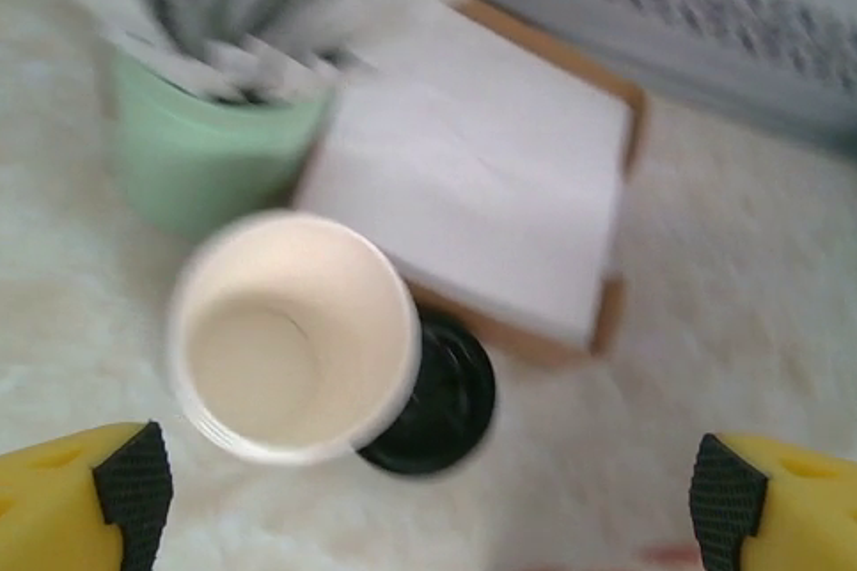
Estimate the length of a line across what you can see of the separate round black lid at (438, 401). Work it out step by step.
True size ~ 8.5 cm
Edge pixels: (408, 476), (467, 332)
Apparent size = sqrt((467 - 408)**2 + (476 - 332)**2) = 156 px
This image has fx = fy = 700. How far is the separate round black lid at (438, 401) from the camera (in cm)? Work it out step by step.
Depth = focal length * true size / apparent size = 700 * 8.5 / 156 = 38.1 cm
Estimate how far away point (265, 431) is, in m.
0.34
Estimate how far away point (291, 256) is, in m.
0.28
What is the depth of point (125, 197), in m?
0.40
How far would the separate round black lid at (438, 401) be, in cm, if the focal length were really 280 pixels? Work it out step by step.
Depth = focal length * true size / apparent size = 280 * 8.5 / 156 = 15.3 cm
